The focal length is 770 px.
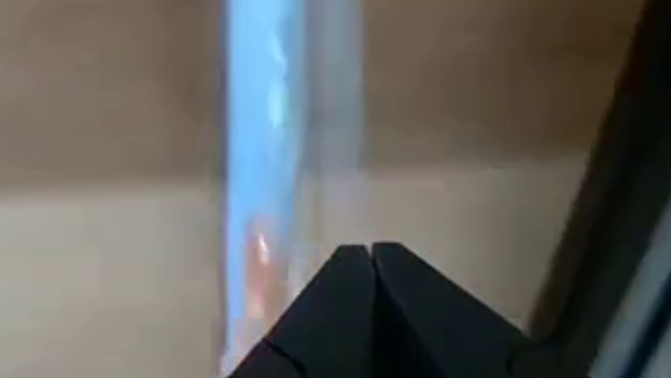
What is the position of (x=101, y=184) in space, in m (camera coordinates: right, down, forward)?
(-0.037, -0.001, 0.120)

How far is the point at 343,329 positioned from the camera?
78 millimetres

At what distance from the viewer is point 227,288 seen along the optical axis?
0.464 feet

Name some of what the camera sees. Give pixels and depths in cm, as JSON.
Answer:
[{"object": "orange-and-blue brush", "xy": [265, 17], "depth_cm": 10.8}]

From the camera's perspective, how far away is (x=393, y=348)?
0.09 m

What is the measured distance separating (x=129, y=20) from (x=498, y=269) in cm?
9.0

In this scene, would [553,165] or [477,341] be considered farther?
[553,165]

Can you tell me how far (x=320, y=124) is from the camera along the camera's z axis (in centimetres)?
12.2

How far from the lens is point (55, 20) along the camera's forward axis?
10.0 cm

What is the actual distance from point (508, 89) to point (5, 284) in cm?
9.0

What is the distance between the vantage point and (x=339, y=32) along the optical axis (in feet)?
0.37

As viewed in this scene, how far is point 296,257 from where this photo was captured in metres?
0.14

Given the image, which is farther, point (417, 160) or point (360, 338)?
point (417, 160)

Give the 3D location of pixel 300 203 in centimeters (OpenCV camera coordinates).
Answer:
(-0.6, 0.2, 13.2)

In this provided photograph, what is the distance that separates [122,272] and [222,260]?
17 millimetres

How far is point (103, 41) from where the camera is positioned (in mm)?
104

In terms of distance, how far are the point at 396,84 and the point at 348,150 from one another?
0.01m

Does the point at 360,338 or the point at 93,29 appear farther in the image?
the point at 93,29
